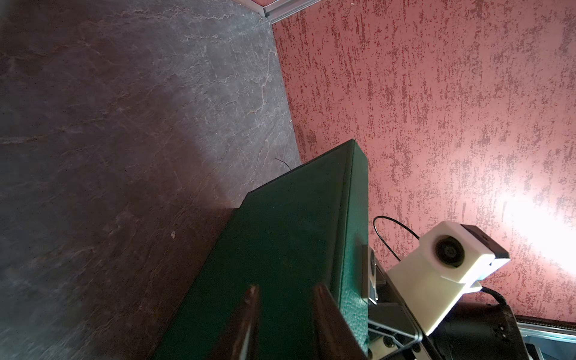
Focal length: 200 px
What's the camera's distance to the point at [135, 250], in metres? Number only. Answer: 0.201
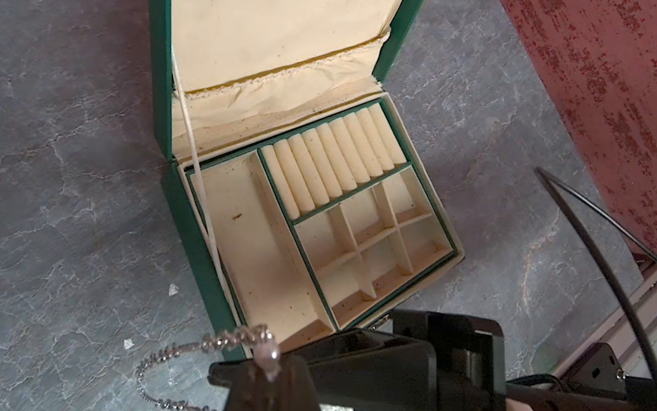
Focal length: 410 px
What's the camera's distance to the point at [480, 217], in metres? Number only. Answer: 0.533
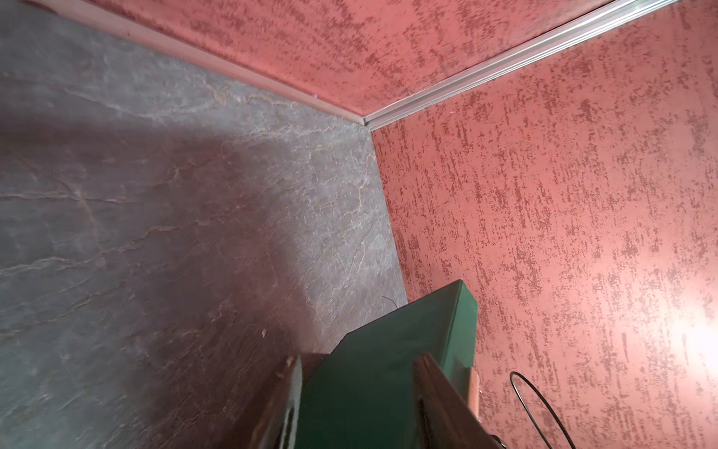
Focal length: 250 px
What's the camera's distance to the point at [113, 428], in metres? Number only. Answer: 0.168
